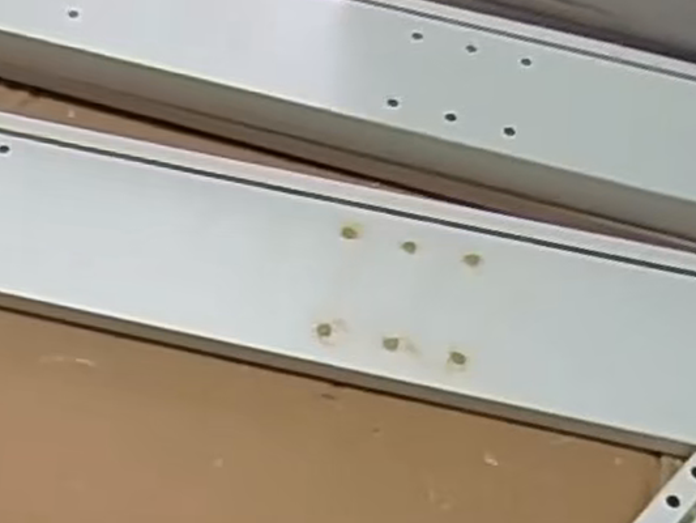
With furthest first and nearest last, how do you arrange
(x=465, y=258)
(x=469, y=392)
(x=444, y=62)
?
(x=444, y=62)
(x=465, y=258)
(x=469, y=392)

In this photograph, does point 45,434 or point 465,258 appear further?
point 465,258

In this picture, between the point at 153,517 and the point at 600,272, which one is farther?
the point at 600,272

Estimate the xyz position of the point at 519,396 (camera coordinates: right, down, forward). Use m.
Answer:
(0.079, 0.063, 0.448)

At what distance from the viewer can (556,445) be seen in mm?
439

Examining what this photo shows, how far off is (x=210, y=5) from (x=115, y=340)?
0.768 ft

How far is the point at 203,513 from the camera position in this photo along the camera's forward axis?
39.4 centimetres

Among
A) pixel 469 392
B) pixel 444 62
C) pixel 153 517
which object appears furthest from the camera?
pixel 444 62

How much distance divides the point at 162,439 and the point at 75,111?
0.223m

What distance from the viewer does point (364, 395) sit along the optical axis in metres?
0.436

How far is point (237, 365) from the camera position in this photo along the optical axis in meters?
0.440

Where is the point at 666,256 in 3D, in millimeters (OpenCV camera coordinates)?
(167, -2, 516)

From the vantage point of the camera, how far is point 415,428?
0.430 m

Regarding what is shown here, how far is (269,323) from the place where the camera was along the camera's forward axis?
1.487 feet

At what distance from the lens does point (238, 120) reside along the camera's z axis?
54.2 cm

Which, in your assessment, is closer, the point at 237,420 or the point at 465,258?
the point at 237,420

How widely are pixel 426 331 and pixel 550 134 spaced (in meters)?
0.145

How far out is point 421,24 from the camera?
58.5cm

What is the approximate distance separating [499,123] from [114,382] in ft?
0.817

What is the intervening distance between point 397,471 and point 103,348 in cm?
14.8

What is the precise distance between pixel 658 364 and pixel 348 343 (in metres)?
0.152

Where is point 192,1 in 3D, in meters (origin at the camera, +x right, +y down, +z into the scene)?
(-0.093, -0.154, 0.581)

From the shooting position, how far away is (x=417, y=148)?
1.720ft
